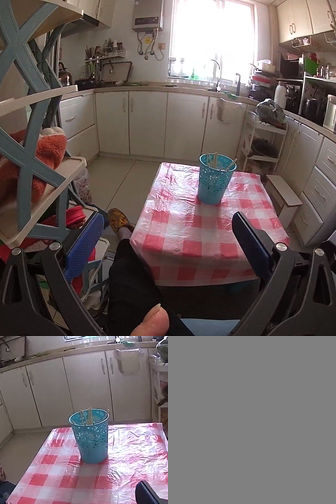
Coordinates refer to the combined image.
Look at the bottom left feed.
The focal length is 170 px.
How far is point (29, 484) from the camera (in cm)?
55.2
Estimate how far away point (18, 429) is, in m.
1.892
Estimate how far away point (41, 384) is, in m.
1.538
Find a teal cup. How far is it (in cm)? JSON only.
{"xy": [89, 435], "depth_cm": 52.7}
